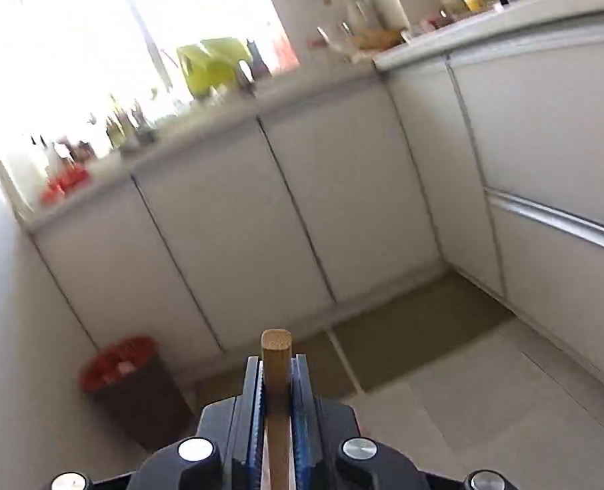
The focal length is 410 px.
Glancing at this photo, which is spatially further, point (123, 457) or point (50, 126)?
point (50, 126)

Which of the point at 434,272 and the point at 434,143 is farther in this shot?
the point at 434,272

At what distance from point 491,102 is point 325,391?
2.826ft

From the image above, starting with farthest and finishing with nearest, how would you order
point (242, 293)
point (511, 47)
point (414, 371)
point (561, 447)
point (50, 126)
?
point (50, 126)
point (242, 293)
point (414, 371)
point (561, 447)
point (511, 47)

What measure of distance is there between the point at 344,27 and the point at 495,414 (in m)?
1.43

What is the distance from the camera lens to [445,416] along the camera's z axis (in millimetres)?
857

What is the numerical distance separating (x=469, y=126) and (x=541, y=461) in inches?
28.77

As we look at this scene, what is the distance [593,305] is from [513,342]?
37.1cm

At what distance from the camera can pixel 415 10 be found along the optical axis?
1.33 meters

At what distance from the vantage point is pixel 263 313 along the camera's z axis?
1327mm

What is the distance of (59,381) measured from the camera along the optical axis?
3.146 ft

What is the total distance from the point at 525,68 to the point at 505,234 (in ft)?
1.40

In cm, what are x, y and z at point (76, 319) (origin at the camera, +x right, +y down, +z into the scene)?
(-74.8, 24.2, 120.3)

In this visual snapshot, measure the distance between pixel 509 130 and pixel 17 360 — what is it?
1.24 m

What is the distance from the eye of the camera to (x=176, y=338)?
1300 millimetres

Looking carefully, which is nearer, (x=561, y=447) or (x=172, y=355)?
(x=561, y=447)

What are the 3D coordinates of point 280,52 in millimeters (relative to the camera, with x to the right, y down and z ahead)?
(-83, -828, 1623)

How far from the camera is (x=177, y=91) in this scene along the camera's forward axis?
167.2 centimetres

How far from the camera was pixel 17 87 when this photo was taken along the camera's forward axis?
1.31m

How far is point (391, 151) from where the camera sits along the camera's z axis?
4.064 feet

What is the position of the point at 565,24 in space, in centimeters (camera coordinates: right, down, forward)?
(37.8, -31.8, 43.3)

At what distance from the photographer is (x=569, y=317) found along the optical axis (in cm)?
73.0

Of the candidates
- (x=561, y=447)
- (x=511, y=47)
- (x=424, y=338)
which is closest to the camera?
(x=511, y=47)
